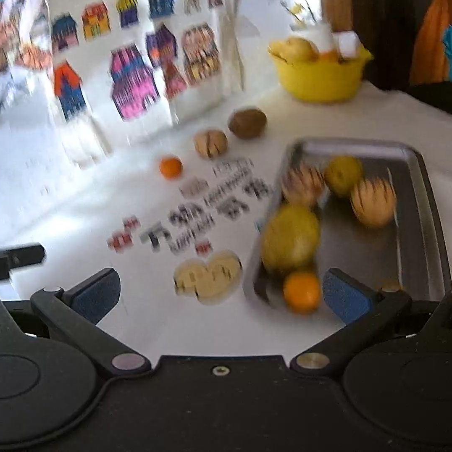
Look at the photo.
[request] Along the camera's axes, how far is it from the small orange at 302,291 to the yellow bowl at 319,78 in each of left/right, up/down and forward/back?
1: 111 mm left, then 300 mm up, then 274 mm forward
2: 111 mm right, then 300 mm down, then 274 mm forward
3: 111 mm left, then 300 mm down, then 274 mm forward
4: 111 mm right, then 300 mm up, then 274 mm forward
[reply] 4
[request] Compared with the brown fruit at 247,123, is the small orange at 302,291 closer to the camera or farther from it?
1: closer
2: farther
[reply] 1
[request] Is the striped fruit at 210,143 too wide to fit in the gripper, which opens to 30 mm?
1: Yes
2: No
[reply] 1
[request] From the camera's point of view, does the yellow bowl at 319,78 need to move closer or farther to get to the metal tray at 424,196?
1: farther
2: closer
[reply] 2
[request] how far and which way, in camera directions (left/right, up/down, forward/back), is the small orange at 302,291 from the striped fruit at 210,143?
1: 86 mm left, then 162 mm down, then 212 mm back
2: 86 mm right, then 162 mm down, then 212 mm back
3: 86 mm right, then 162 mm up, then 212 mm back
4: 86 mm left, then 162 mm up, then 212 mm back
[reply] 2
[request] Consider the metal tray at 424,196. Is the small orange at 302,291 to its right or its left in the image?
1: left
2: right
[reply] 1
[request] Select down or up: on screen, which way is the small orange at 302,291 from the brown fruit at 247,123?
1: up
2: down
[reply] 2
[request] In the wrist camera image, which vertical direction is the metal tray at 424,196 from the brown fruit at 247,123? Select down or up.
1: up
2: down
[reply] 2
